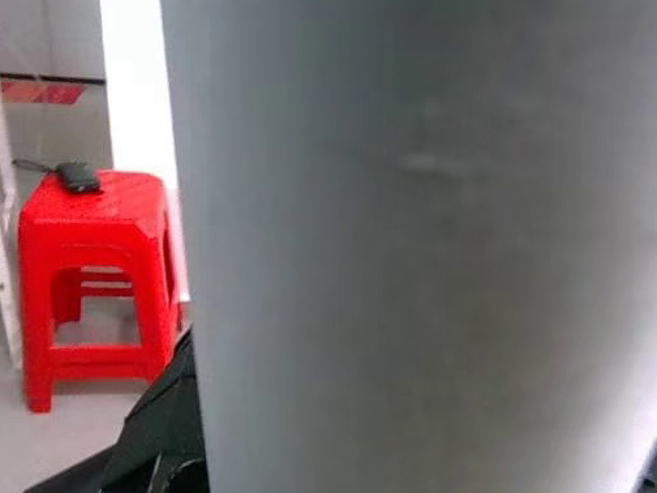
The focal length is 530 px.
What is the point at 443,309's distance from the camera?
1.83 inches

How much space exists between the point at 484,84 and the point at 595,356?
1.06 inches

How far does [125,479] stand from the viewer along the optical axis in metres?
0.063

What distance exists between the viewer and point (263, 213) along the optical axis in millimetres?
47

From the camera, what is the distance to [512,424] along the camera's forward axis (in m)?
0.052

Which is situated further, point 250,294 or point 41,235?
point 41,235

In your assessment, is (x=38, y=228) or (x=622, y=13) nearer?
(x=622, y=13)

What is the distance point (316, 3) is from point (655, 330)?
0.041 m

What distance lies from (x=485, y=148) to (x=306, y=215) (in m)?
0.015

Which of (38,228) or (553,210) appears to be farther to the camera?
(38,228)

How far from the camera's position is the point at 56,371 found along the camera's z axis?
3.240 ft

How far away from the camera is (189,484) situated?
6.2cm

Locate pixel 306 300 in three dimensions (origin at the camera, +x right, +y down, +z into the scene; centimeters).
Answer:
(-0.2, 0.5, 4.8)

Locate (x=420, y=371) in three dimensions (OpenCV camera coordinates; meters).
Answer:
(0.008, 0.011, 0.049)

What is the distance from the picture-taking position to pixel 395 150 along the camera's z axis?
4.2 centimetres

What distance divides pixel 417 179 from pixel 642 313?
0.079 ft

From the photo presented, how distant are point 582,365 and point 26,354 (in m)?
1.084

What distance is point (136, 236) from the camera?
2.941 feet

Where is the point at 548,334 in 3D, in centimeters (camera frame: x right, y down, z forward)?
(1.9, 0.8, 4.7)

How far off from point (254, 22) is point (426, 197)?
20 millimetres

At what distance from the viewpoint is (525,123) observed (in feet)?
0.134
